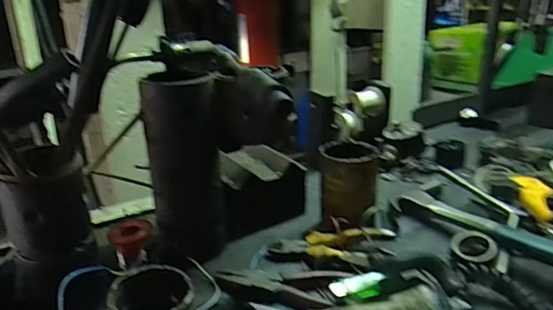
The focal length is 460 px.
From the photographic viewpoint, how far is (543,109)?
0.888 meters

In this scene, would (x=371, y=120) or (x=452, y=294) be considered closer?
(x=452, y=294)

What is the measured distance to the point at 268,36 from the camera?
107.4 centimetres

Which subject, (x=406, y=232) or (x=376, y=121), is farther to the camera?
(x=376, y=121)

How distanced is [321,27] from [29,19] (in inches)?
37.17

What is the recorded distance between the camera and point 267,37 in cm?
107.4

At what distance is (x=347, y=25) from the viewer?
4.548ft

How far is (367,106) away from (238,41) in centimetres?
36.3

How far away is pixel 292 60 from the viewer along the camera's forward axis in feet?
3.866

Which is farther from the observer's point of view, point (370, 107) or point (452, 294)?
point (370, 107)

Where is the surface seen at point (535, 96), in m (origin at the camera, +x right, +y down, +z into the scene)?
(0.477, -0.108, 0.887)

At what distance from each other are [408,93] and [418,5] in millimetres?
209

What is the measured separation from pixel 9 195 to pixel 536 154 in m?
0.792

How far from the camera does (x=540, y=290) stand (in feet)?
1.719

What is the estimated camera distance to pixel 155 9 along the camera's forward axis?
2.596 ft

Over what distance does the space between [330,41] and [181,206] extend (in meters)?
0.960

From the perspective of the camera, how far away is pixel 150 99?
20.80 inches

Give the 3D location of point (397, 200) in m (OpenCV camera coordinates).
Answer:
(0.171, 0.064, 0.673)

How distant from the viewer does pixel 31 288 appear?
1.596 ft

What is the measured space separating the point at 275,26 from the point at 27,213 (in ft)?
2.584

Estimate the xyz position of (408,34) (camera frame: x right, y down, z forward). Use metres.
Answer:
(0.315, -0.289, 1.131)

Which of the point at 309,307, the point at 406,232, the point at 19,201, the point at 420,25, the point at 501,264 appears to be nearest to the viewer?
the point at 19,201

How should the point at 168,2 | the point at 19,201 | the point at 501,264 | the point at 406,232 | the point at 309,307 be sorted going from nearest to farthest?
the point at 19,201 → the point at 309,307 → the point at 501,264 → the point at 406,232 → the point at 168,2
